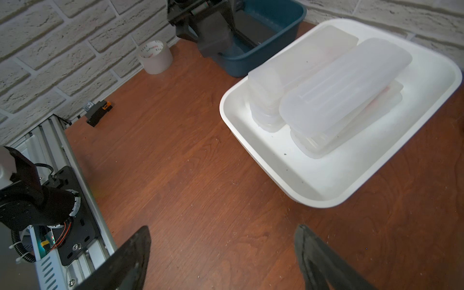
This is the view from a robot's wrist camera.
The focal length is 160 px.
fingertip offset to the frosted white pencil cases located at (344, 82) ... right by 190 millimeters, up by 52 millimeters, forward by 210 millimeters
